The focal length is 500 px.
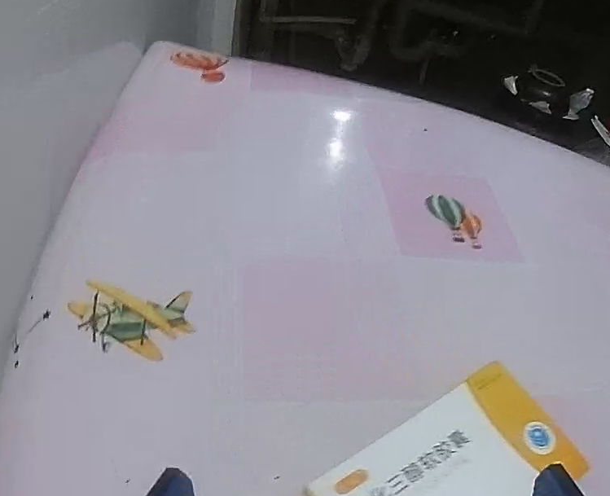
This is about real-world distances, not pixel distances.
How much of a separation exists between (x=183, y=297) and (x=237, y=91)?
0.234 m

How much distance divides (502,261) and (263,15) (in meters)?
1.323

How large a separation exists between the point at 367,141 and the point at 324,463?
0.867 ft

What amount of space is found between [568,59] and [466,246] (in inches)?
51.13

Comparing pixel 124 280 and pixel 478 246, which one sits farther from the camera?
pixel 478 246

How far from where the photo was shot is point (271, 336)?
247 millimetres

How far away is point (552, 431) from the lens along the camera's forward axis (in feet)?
0.635

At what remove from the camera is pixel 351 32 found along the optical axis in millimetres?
1407

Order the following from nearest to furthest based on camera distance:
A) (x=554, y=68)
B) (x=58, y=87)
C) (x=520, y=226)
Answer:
(x=58, y=87) < (x=520, y=226) < (x=554, y=68)

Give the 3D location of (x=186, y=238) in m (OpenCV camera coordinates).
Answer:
(-0.070, -0.007, 0.291)

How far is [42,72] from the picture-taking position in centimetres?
26.0

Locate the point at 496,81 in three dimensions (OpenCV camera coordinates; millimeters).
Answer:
(462, -438, 1152)

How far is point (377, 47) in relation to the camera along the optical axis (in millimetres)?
1395

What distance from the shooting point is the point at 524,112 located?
42.93 inches

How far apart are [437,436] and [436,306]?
0.102 meters

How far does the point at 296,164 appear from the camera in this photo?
1.171 ft

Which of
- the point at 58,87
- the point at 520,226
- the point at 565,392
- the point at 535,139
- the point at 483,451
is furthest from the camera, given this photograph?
the point at 535,139

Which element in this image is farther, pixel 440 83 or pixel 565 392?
pixel 440 83

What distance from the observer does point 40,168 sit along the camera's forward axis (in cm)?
27.3

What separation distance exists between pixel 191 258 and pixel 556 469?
0.226 meters

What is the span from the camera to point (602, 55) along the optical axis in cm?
123.8

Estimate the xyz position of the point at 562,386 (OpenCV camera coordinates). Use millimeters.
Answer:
(143, 74, 245)

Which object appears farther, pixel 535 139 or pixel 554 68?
pixel 554 68
